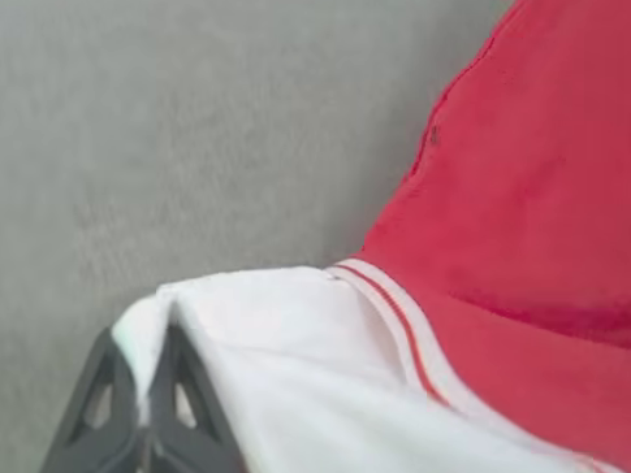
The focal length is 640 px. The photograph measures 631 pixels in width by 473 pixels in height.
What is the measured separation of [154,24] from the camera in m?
0.27

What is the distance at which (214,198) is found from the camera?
236 mm

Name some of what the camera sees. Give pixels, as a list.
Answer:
- white sleeve (366,413)

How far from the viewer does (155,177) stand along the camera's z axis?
0.772 feet

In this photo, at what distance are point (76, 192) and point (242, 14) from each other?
113 millimetres

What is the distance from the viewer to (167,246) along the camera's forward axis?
224 mm

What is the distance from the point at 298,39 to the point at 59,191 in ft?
0.40

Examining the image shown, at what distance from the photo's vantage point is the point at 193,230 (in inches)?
8.99

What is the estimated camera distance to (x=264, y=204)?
0.24 metres

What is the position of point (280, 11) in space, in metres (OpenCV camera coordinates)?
(-0.015, -0.100, 0.285)

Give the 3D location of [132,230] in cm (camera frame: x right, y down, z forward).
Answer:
(-6.5, -0.2, 22.4)

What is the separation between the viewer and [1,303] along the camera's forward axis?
0.669ft

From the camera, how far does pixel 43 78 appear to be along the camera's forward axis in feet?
0.82

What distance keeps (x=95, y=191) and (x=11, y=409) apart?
0.278 feet
